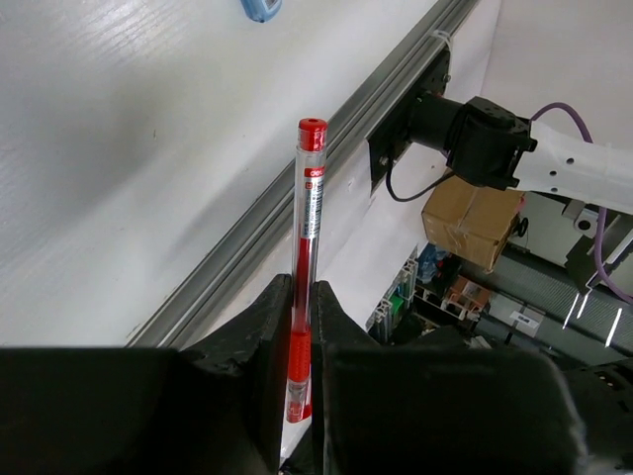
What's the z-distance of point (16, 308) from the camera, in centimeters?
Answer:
19.6
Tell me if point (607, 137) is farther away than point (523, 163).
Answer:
Yes.
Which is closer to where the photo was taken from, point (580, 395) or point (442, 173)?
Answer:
point (580, 395)
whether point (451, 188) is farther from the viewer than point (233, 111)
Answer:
Yes.
